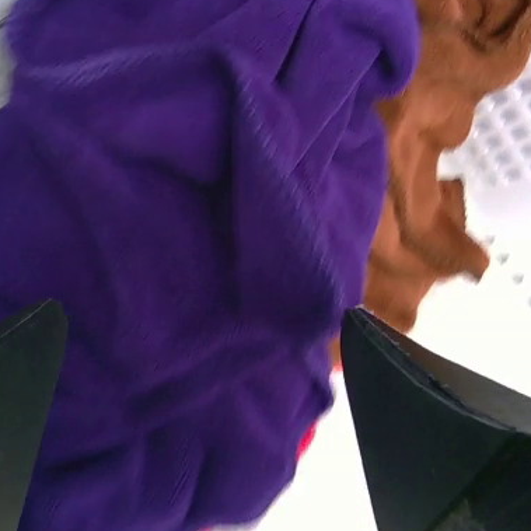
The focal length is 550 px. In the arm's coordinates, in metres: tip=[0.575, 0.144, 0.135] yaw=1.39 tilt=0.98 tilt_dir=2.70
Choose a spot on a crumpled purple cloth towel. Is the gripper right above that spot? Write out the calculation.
Crumpled purple cloth towel: at (180, 164)
Going straight down, the gripper lands at: (165, 309)
Offset right in the picture: about 0.000 m
Offset up in the picture: about 0.046 m
Picture right, in the arm's axes = (cos(yaw), sin(yaw)) = (cos(1.39), sin(1.39)) = (0.180, 0.984)
Picture up, in the arm's axes = (-sin(yaw), cos(yaw)) = (-0.984, 0.180)
Move = offset right * picture right + offset up * picture up = 0.000 * (0.180, 0.984) + 0.046 * (-0.984, 0.180) = (-0.045, 0.008) m
New position = tip + move = (0.575, 0.144) + (-0.045, 0.008) = (0.530, 0.152) m
Length of the move = sqrt((-0.045)^2 + 0.008^2) = 0.046 m
Lined up (within 0.02 m)? 0.046 >= 0.02, so no
